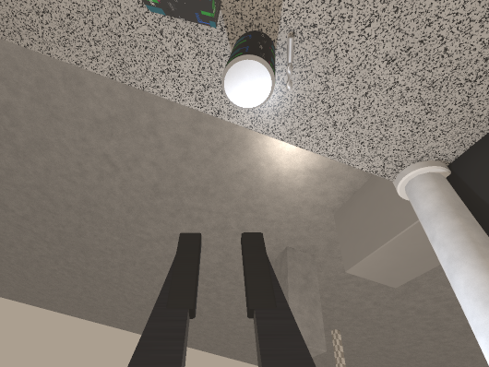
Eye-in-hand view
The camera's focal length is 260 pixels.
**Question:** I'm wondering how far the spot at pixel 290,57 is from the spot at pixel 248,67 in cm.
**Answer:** About 12.7 cm.

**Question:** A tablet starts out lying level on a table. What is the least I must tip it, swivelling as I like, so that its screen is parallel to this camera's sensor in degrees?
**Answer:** About 42 deg.

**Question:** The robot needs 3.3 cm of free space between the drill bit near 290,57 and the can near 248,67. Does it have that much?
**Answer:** No.

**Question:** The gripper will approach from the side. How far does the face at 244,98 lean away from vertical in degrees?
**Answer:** About 90 deg.

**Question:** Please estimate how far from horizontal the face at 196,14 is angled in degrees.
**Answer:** About 61 deg.

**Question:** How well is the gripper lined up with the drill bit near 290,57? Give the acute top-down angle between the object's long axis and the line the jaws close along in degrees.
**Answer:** About 82 deg.

